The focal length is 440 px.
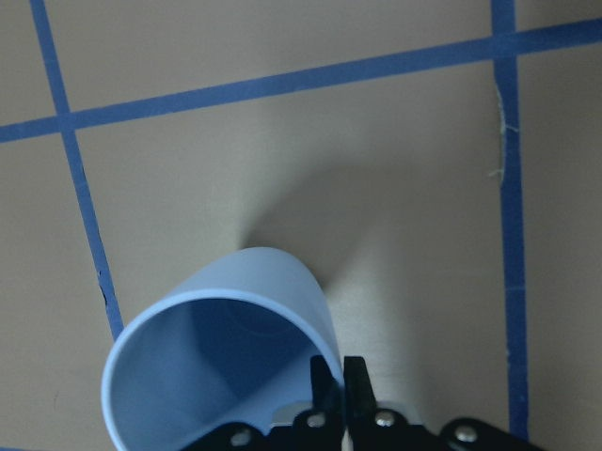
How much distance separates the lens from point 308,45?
216 millimetres

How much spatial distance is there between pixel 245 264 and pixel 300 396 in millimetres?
65

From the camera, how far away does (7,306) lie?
306 mm

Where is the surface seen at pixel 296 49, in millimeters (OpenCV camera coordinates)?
(-3, -89, 218)

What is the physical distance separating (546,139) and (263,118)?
5.43 inches

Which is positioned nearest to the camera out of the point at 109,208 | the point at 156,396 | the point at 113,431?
the point at 113,431

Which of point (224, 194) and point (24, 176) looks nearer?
point (224, 194)

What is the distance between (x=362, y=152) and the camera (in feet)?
0.732

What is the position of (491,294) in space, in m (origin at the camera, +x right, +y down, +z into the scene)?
(0.097, 0.035, 0.226)

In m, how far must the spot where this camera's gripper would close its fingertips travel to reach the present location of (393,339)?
0.093

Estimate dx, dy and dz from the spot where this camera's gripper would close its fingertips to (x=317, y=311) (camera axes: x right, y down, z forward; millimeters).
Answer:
(-7, -22, 24)

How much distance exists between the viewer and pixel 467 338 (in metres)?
0.235

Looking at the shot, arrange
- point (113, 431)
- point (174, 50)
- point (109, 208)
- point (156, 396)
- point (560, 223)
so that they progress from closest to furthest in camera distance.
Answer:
point (113, 431)
point (156, 396)
point (560, 223)
point (174, 50)
point (109, 208)

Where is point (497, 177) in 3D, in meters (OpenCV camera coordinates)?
(0.094, -0.024, 0.211)

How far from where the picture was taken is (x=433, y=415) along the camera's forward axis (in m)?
0.251

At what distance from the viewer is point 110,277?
0.279 meters

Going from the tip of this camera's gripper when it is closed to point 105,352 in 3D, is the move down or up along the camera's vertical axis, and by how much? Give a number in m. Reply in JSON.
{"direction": "down", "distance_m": 0.028}

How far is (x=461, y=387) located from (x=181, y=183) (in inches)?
7.70

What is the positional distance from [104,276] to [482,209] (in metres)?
0.229

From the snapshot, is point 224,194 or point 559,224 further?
point 224,194

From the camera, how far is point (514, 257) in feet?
0.719

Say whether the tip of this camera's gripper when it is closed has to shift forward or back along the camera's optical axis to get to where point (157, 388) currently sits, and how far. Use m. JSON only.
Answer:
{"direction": "forward", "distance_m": 0.022}

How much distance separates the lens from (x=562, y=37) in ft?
0.625

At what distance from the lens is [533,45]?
19.4cm

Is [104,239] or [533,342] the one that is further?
[104,239]

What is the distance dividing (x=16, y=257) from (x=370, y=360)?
0.242 metres

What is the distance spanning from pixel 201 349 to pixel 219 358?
12 mm
